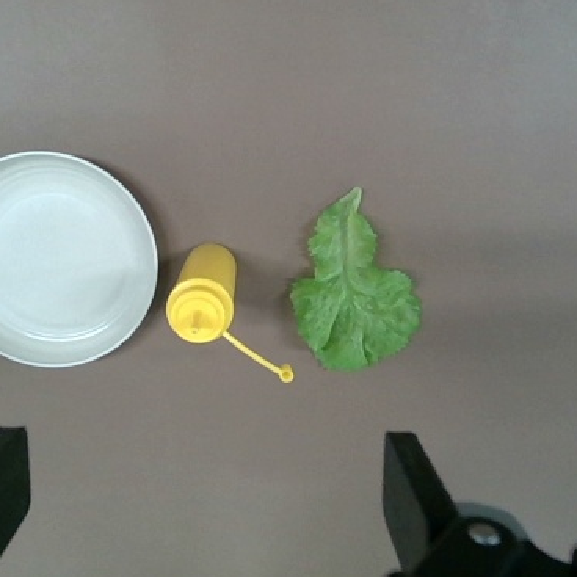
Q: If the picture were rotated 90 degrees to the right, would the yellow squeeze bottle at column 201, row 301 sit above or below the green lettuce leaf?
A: above
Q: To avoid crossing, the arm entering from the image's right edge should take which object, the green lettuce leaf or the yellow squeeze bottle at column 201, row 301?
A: the green lettuce leaf
